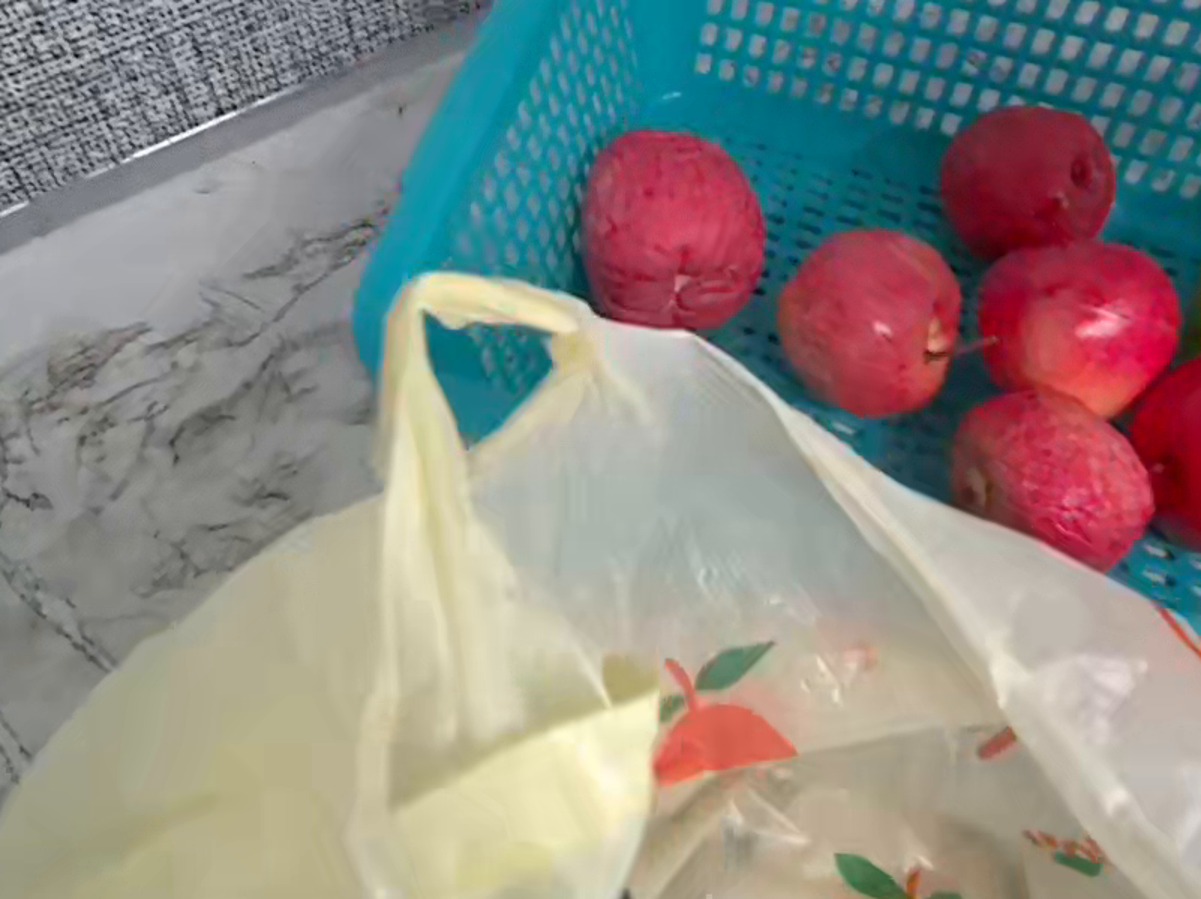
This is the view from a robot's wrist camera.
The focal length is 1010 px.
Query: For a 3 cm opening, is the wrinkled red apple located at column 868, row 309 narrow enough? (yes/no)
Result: No.
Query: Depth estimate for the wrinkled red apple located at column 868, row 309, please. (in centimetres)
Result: Roughly 33.0 cm.
